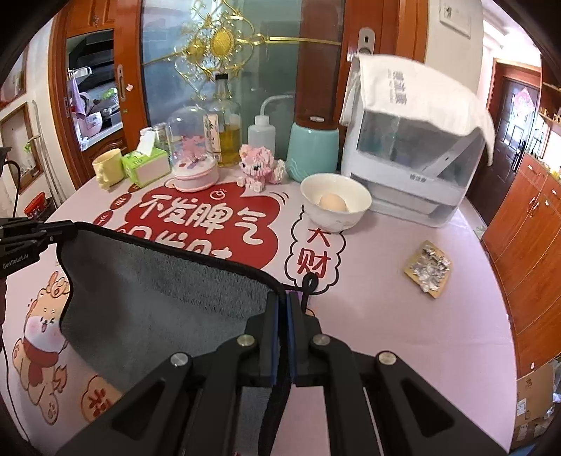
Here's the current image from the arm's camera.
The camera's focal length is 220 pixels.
the surface at (315,264) to the surface at (400,345) dist: 162 millimeters
camera depth of the surface at (315,264): 298 millimeters
the surface at (238,77) depth value: 423 millimeters
viewer distance to the surface at (400,345): 211 millimeters
depth order the surface at (268,209) vs the surface at (158,332) - farther: the surface at (268,209)
the surface at (382,98) distance from viewpoint: 229 millimeters
